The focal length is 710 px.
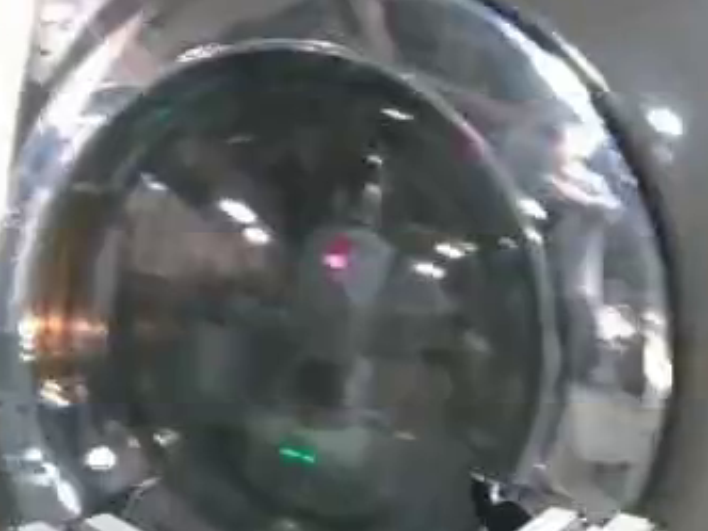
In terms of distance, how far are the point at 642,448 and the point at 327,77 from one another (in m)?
0.346

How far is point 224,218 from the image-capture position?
63.4cm

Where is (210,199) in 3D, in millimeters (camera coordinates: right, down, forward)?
(-130, -59, 633)

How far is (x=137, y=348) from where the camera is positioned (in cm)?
64.6

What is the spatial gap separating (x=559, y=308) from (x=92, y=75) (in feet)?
1.378

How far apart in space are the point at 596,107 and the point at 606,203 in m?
0.063

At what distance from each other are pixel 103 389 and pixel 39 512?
4.75 inches

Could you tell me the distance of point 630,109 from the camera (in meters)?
0.490

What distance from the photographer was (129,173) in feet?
2.024

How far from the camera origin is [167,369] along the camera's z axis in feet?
2.121

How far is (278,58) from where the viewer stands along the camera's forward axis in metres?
0.548

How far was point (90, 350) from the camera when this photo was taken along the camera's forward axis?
625mm

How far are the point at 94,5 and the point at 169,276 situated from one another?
0.247 meters

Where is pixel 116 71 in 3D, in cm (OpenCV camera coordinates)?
(-20.0, -16.2, 58.9)

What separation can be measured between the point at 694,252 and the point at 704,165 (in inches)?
2.21

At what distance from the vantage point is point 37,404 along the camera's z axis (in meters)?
0.583

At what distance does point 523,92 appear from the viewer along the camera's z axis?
495 millimetres

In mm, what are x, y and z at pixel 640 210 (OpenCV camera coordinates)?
(186, -35, 486)
